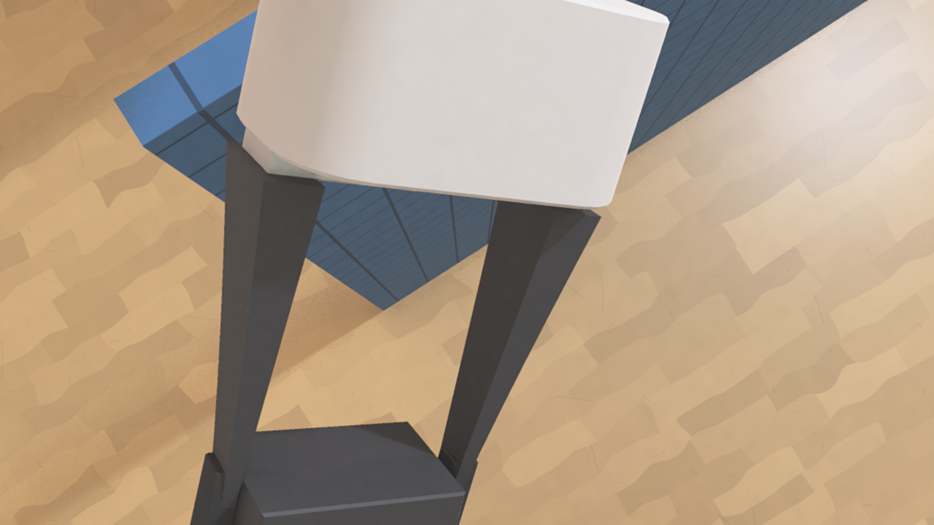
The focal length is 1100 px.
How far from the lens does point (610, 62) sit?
26.8 centimetres

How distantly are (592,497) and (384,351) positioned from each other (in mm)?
328

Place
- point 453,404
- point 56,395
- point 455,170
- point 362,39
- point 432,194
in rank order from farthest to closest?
point 56,395 → point 432,194 → point 453,404 → point 455,170 → point 362,39

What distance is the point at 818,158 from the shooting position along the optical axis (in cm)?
146.2

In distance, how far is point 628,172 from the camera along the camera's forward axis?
146.1 cm

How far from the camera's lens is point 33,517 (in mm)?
1418

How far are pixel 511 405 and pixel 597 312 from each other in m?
0.165

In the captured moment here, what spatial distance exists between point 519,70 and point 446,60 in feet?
0.064

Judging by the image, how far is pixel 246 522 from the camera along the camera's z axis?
0.295 metres

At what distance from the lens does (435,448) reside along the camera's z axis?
1426 millimetres

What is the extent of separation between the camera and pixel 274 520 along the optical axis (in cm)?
28.8

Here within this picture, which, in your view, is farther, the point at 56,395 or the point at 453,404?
the point at 56,395

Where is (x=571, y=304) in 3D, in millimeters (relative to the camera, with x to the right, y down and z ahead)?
(137, 55, 1444)

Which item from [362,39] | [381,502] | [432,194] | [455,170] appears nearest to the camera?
[362,39]

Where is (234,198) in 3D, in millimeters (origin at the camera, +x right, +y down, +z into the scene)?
(-58, -16, 274)

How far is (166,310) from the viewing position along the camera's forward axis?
4.737 ft

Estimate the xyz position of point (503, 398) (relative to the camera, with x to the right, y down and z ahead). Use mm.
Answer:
(11, 40, 325)

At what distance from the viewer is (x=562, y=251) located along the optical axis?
0.307 m

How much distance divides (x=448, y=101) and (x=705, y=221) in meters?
1.245

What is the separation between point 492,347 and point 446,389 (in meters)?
1.122

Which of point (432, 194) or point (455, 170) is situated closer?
point (455, 170)

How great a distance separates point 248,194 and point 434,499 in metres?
0.106

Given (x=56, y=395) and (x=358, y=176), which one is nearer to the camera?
(x=358, y=176)
